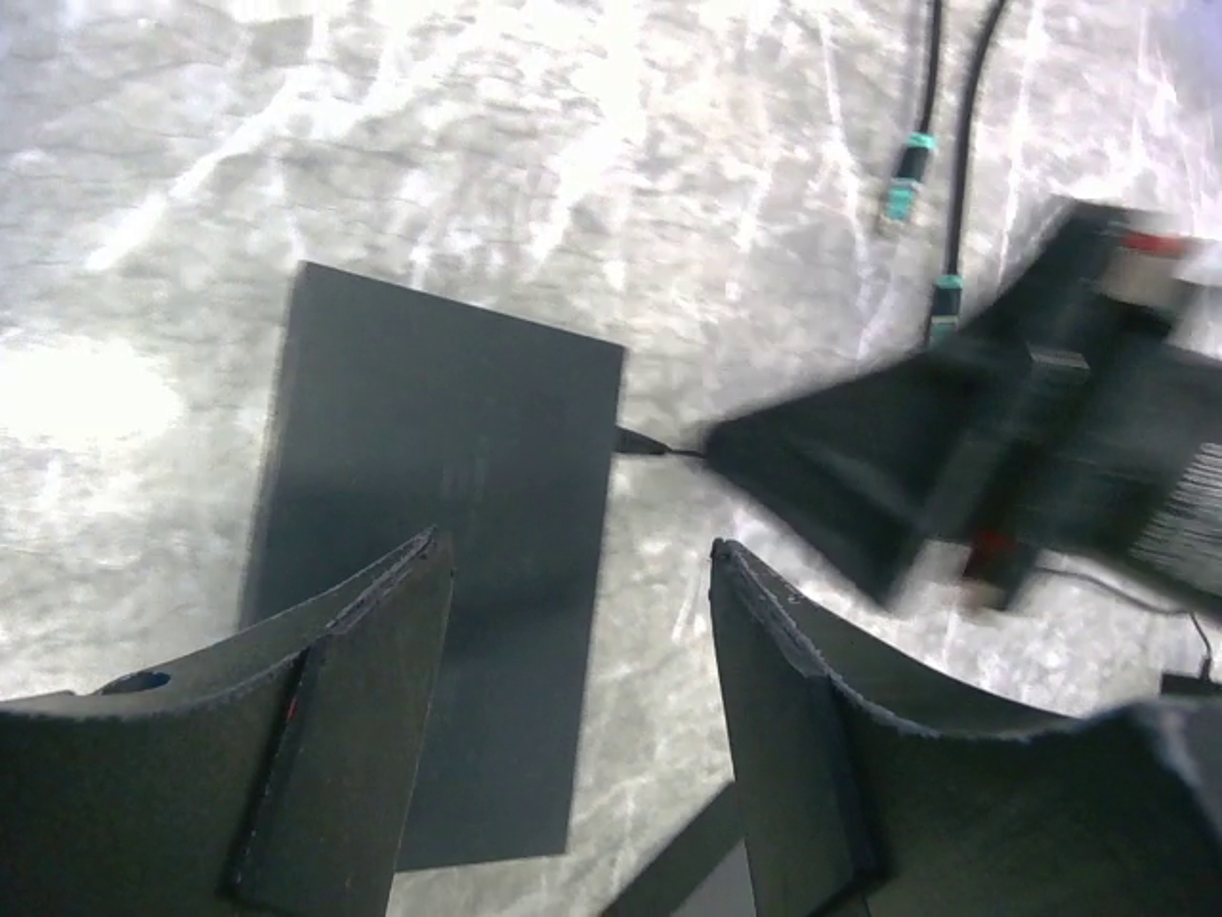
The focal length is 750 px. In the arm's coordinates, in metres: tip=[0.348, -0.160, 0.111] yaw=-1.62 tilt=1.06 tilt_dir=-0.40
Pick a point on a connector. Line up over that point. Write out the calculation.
Connector: at (905, 182)
Spot straight below the gripper: (456, 543)
Offset right in the image ≈ 0.203 m
Offset up in the image ≈ 0.158 m
Image right, in the arm's axes = (cos(yaw), sin(yaw)) = (cos(-1.62), sin(-1.62)) = (-0.049, -0.999)
Image up, in the arm's axes = (-sin(yaw), cos(yaw)) = (0.999, -0.049)
Move = offset right × image right + offset up × image up = 0.203 × (-0.049, -0.999) + 0.158 × (0.999, -0.049) = (0.148, -0.211) m
Target = tip + move = (0.348, -0.160) + (0.148, -0.211) = (0.496, -0.371) m
Distance to move = √(0.148² + (-0.211)²) = 0.258 m
Lined up to begin with (within 0.02 m)? 0.258 ≥ 0.02, so no
